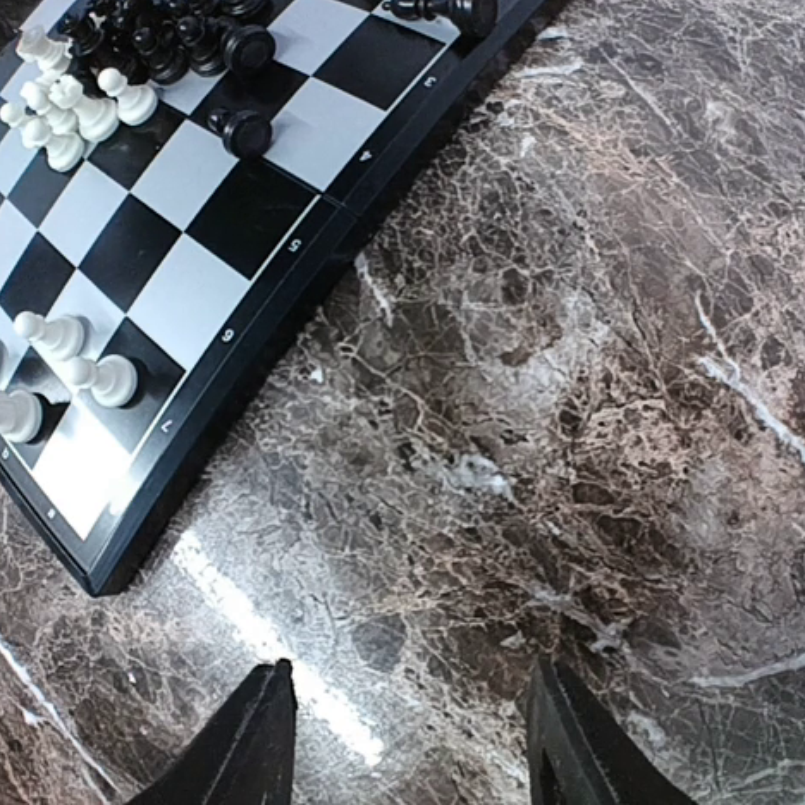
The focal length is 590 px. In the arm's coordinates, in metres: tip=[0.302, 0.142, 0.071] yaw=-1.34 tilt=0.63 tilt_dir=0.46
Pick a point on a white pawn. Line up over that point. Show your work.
White pawn: pixel (136, 100)
Where the gripper would land: (450, 619)
Gap right in the picture ≈ -0.103 m
Gap up in the picture ≈ 0.167 m
Picture right, in the arm's axes = (cos(yaw), sin(yaw)) = (cos(-1.34), sin(-1.34)) = (0.229, -0.973)
Picture up, in the arm's axes = (-sin(yaw), cos(yaw)) = (0.973, 0.229)
Move = gap right · picture right + gap up · picture up = -0.103 · (0.229, -0.973) + 0.167 · (0.973, 0.229) = (0.139, 0.138) m
Goal = tip + move = (0.302, 0.142) + (0.139, 0.138) = (0.441, 0.280) m
Distance to move = √(0.139² + 0.138²) = 0.196 m
Lined up already (within 0.02 m)? 0.196 ≥ 0.02, so no
